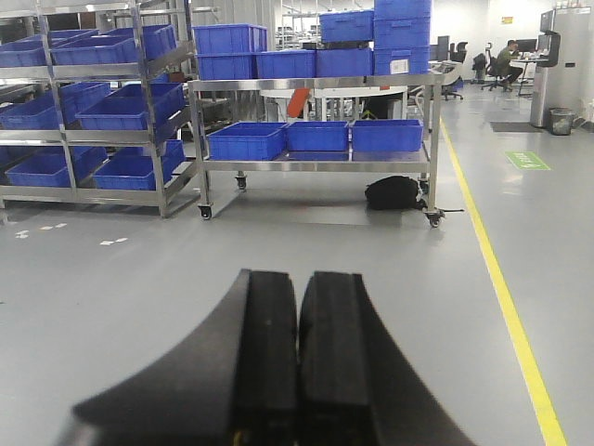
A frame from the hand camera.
### please estimate depth for the point at column 180, row 321
Tell me briefly.
That's 1.77 m.

### Pick the farther one: the wheeled steel cart at column 316, row 167 or the point at column 37, row 106. Tell me briefly.
Farther: the point at column 37, row 106

### From where this photo was taken, how far away is the point at column 415, row 247? Tell me briefly.
Approximately 2.33 m.

### Of the point at column 227, row 272 and the point at column 100, row 122, which sits deeper in the scene? Tell me briefly.
The point at column 100, row 122 is more distant.

### So how far is the wheeled steel cart at column 316, row 167 from the point at column 100, row 122? Tell me briefly.
Around 1.33 m.

### Please give distance of the point at column 415, row 247 from the point at column 166, row 344. Tell me briefly.
They're about 1.30 m apart.

### Where along the depth axis is the point at column 566, row 265, counting from the camera? Tell me briefly.
Somewhere near 2.12 m.

### Can you tell how far the point at column 166, row 344 is from the camera? Tell me briefly.
The point at column 166, row 344 sits about 1.64 m away.

